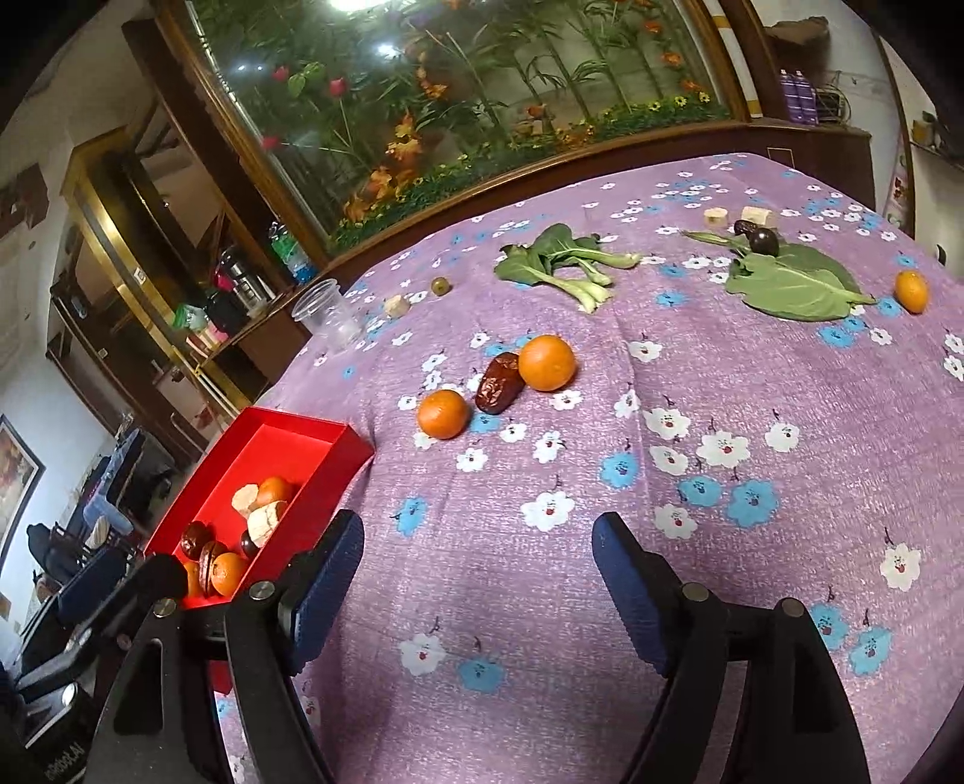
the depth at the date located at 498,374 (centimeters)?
24.1cm
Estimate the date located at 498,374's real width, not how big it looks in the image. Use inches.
1.1in
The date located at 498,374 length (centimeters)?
4.5cm
